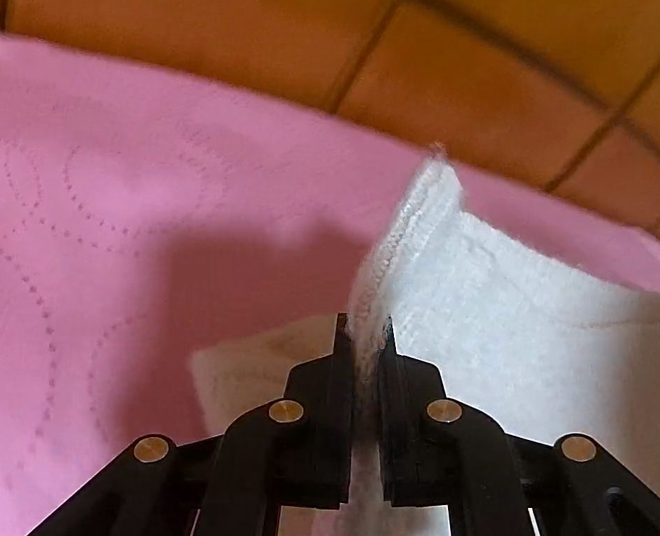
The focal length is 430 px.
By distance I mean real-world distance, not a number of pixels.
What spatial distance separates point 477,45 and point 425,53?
0.210 ft

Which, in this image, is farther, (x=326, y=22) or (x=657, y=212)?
(x=657, y=212)

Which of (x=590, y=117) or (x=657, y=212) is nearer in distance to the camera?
(x=590, y=117)

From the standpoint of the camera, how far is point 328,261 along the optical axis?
1.021ft

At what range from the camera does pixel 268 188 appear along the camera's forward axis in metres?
0.335

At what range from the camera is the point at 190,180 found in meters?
0.303

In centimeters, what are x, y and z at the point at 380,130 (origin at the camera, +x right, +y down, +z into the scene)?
(6.2, -16.9, 50.7)

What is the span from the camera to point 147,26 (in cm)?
35.9

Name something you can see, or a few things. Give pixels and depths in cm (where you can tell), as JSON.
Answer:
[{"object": "white knit sweater", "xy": [539, 313]}, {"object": "pink bedspread", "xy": [12, 230], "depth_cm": 21.2}]

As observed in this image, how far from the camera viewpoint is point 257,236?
0.298 meters

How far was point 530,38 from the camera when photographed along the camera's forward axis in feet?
1.351

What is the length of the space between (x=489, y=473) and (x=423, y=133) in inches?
19.98

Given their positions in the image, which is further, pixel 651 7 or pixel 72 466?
pixel 651 7

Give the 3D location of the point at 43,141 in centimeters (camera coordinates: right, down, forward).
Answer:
(-21.7, -8.6, 25.9)

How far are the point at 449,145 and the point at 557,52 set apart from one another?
0.193m

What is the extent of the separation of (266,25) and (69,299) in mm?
324

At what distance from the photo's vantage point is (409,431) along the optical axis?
0.277 ft

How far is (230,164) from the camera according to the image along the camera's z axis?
0.334 meters
